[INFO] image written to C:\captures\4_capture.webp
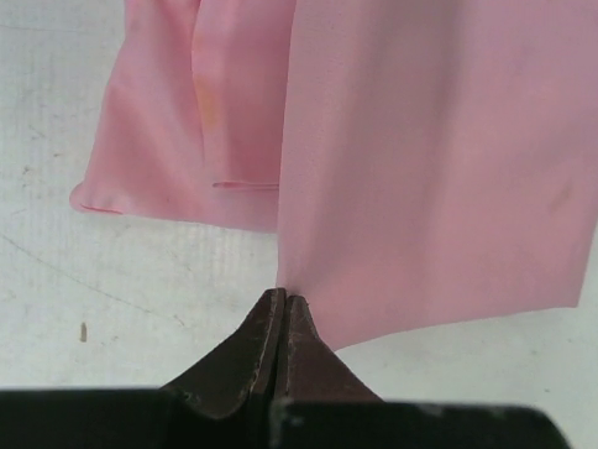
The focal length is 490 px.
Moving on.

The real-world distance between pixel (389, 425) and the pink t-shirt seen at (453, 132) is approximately 21.0cm.
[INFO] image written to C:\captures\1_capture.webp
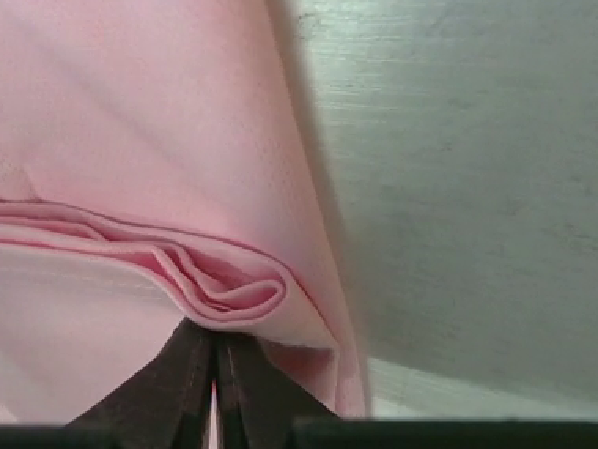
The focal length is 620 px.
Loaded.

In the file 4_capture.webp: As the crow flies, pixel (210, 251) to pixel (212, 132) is 6.6cm.
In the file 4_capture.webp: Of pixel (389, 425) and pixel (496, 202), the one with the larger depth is pixel (496, 202).
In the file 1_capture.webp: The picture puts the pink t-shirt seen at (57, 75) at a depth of 11.8cm.
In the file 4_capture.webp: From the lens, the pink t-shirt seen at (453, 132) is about 22.4cm away.
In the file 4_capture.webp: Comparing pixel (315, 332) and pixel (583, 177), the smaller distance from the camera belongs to pixel (315, 332).
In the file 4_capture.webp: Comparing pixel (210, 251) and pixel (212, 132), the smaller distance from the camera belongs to pixel (212, 132).
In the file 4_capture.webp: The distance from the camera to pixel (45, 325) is 26.1cm.
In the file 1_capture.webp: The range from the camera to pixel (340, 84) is 9.5cm.
